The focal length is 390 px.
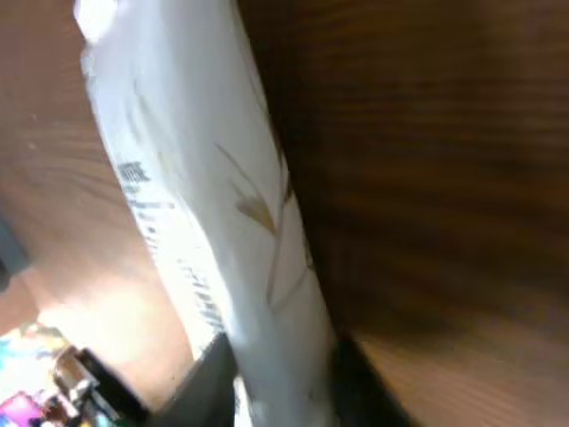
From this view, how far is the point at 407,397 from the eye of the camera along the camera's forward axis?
97 millimetres

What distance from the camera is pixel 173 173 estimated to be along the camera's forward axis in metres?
0.068

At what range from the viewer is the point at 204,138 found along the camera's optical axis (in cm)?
6.4

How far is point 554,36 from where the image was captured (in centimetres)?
4.4

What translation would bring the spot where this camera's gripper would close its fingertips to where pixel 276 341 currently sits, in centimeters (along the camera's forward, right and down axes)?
(-2.1, -0.1, -1.0)

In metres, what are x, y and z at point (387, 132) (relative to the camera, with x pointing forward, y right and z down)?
(0.065, 0.017, -0.014)

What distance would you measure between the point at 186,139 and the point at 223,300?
31mm

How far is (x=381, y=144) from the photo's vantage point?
6.7 cm

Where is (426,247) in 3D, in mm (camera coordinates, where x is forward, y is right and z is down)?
(71, 26, 6)

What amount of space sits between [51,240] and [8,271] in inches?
9.91

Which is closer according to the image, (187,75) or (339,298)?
(187,75)

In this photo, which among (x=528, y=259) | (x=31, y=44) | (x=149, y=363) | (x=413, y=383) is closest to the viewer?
(x=528, y=259)

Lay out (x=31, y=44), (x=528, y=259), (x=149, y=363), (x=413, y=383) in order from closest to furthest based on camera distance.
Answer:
(x=528, y=259), (x=413, y=383), (x=31, y=44), (x=149, y=363)

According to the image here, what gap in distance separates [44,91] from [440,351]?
182 mm

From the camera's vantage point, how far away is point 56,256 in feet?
1.166

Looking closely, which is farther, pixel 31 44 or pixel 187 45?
pixel 31 44

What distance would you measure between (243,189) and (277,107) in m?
0.021

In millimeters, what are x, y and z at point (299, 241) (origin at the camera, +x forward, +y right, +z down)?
(76, 3, 5)

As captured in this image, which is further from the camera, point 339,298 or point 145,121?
point 339,298

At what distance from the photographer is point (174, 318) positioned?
0.197m

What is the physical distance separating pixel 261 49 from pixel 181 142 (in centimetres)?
2.6

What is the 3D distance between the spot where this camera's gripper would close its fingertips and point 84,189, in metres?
0.149

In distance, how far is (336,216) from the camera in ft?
0.272

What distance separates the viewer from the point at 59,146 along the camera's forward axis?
0.620 ft

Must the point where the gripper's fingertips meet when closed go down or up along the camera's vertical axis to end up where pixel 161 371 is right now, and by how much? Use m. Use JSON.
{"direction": "down", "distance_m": 0.084}

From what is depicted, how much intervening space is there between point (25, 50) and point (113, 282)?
14.7cm

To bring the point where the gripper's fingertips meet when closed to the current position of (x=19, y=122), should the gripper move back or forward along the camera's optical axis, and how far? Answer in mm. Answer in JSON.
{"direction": "forward", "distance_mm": 123}
